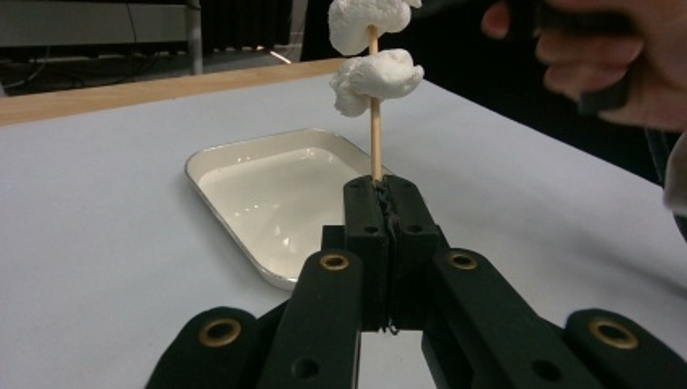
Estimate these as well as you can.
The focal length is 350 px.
the spot at column 298, row 65 range from camera ... 23 inches.
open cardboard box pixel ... Not in the image.
tray pixel ... column 195, row 167
